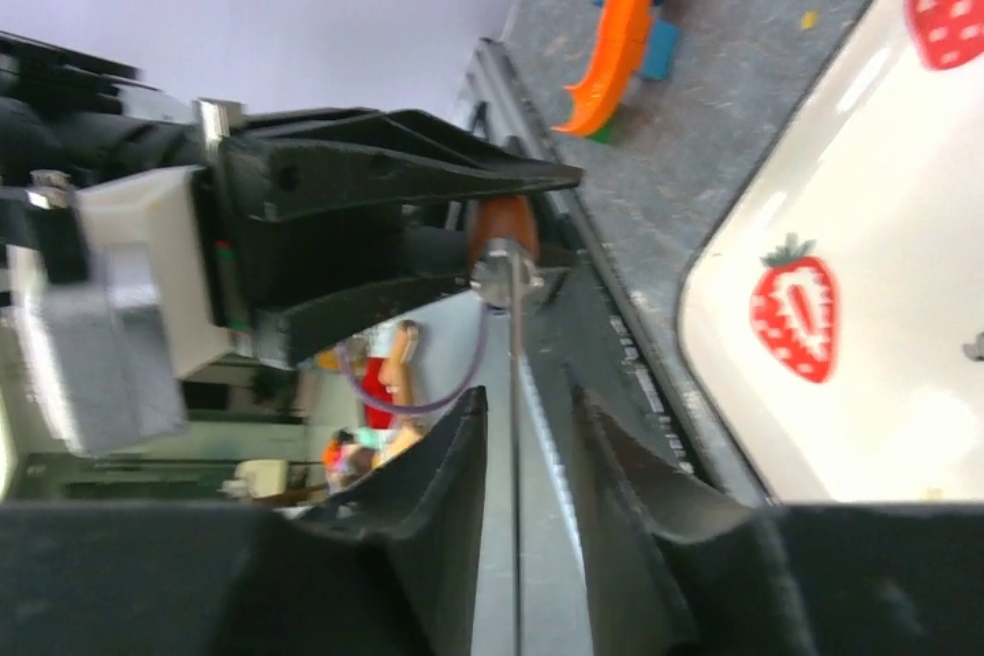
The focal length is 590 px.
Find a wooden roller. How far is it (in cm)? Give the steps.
Position in the image: (503, 219)
Endpoints: (471, 233), (537, 226)
Apparent span = sqrt((537 - 471)^2 + (233 - 226)^2) = 66 px
Actual span ≈ 2.4 cm
Distance = focal length * actual span / apparent span = 590 * 2.4 / 66 = 21.5 cm
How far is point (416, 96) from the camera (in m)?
0.745
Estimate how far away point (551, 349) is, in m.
0.470
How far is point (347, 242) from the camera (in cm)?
20.3
